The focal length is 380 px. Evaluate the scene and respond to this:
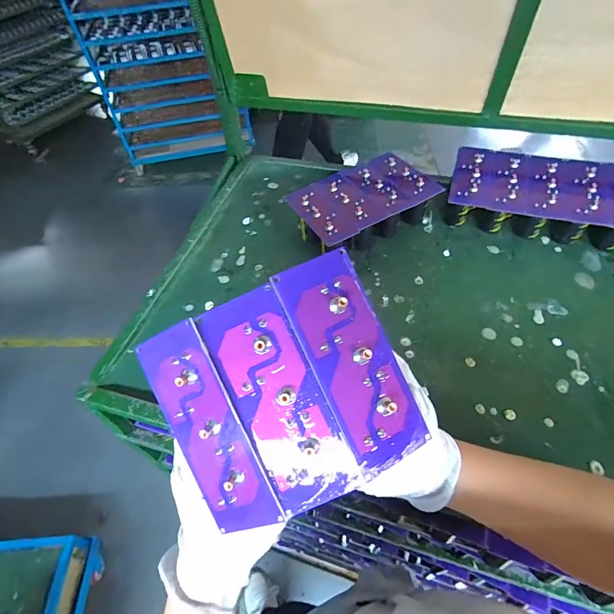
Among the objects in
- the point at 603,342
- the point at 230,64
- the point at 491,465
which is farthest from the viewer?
the point at 230,64

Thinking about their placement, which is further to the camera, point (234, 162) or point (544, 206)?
point (234, 162)

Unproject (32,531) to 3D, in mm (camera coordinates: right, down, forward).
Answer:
(-996, 813, 1366)

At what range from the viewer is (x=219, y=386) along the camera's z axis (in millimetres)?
233

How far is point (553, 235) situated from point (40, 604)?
1484mm

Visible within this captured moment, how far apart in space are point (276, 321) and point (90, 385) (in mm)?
340

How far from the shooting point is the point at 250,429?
0.234 meters

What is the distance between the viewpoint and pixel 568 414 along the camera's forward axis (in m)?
0.415

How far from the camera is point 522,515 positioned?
11.87 inches

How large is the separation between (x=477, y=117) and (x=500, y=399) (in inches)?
16.75

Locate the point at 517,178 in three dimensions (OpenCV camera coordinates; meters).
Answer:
(0.326, -0.200, 0.584)

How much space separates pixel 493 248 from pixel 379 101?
308mm

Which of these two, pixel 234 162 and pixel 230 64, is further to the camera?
pixel 234 162

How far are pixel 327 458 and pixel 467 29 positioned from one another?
574 millimetres

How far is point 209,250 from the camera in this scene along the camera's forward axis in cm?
61.5

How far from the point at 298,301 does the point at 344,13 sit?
542 mm

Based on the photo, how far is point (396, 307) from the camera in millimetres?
519

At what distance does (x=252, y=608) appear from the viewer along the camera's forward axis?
43.45 inches

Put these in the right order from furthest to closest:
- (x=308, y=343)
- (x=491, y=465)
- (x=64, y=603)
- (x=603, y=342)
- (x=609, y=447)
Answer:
(x=64, y=603) > (x=603, y=342) > (x=609, y=447) > (x=491, y=465) > (x=308, y=343)

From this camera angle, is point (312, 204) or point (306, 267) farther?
point (312, 204)

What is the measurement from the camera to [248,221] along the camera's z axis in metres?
0.657

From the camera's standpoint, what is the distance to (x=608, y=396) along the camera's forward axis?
0.429 metres

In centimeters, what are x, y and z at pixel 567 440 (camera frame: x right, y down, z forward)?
(27.6, 14.2, 40.0)
